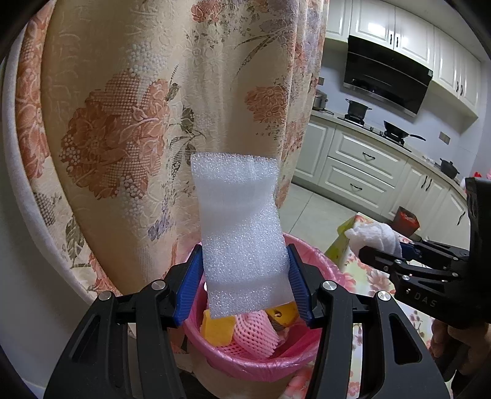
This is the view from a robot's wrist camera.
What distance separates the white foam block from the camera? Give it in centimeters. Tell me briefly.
About 10.5 cm.
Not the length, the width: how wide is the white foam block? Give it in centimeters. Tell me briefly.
Probably around 5.0 cm.
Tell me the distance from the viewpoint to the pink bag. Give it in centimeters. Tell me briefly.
Estimated at 15.2 cm.
